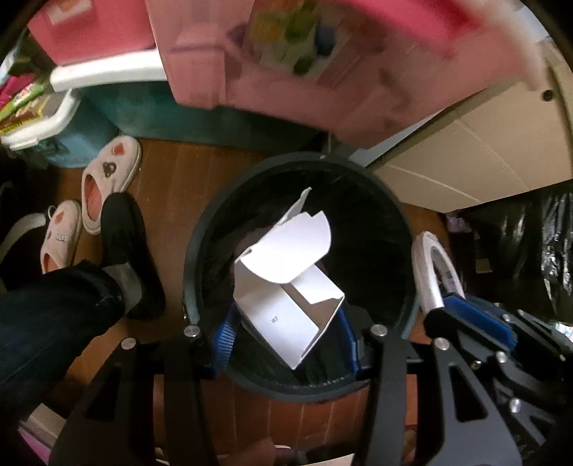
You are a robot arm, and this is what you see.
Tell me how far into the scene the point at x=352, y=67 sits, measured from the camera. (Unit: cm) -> Approximately 11.2 cm.
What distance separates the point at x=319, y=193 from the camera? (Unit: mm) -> I'd say 280 mm.
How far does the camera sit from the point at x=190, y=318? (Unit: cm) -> Close to 16.9 cm.
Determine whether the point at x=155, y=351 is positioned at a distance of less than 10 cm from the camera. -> Yes
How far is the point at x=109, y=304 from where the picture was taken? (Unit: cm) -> 24.1 cm.
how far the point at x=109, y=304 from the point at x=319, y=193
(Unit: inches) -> About 13.7 in, straight-line.
